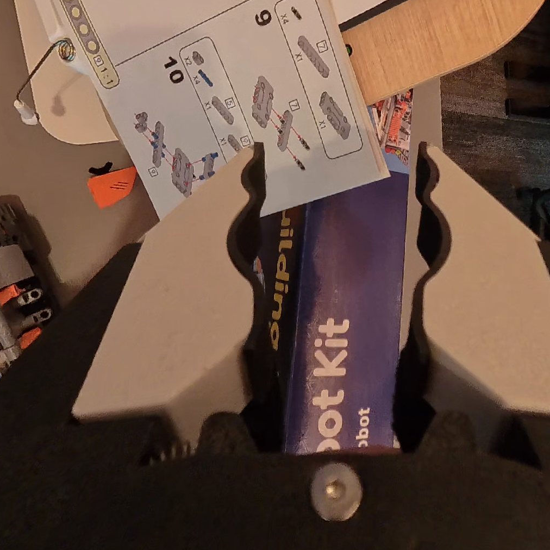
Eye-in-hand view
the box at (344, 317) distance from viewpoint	21.1 centimeters
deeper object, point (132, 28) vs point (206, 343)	point (132, 28)
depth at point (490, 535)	5.0 centimeters
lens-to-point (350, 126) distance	17.9 centimeters
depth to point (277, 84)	18.9 centimeters
